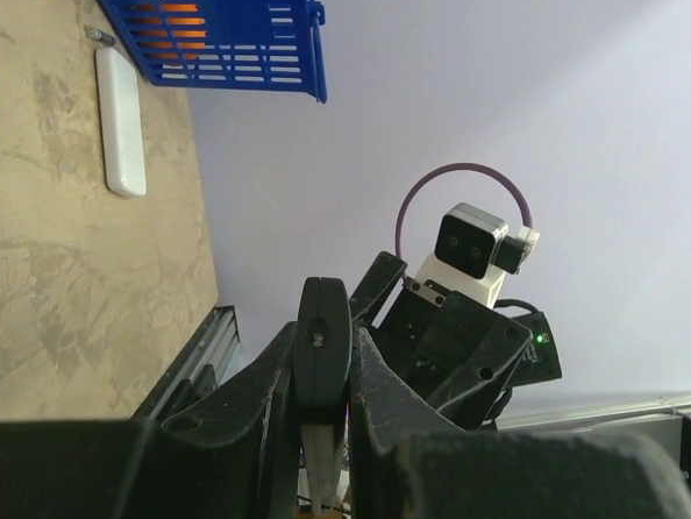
**Which is closest to the camera between the point at column 492, row 300 and the point at column 135, row 166?**
Comparing the point at column 492, row 300 and the point at column 135, row 166, the smaller distance from the camera belongs to the point at column 492, row 300.

**is the point at column 350, row 25 behind the point at column 114, row 93 depth-wise**
Yes.

**How far is the point at column 453, row 232 from me, looking through this camera (mm)?**
The point at column 453, row 232 is at a depth of 315 millimetres.

**For the log: distance between the point at column 492, row 300 and the point at column 628, row 227 (mm)?**
The segment joining the point at column 492, row 300 and the point at column 628, row 227 has a length of 626 millimetres.

**what's the real distance the point at column 453, row 232 to the point at column 250, row 30
Report lengths in mm.**
The point at column 453, row 232 and the point at column 250, row 30 are 307 millimetres apart.

